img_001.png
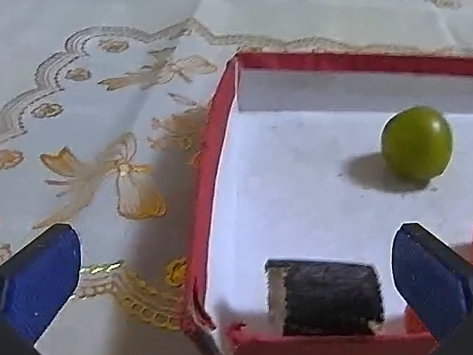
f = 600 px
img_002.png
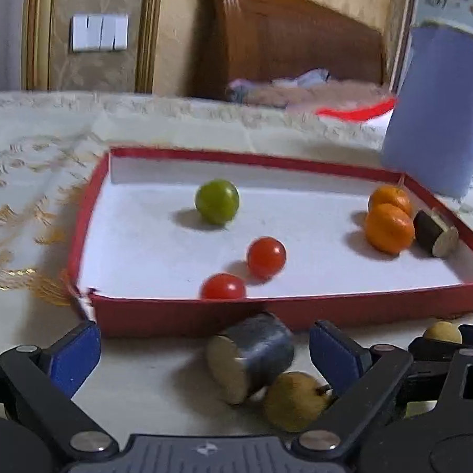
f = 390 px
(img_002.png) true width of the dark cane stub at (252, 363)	43 mm
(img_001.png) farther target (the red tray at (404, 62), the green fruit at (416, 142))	the red tray
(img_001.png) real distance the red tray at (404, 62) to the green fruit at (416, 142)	73 mm
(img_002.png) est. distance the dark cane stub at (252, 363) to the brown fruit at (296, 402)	26 mm
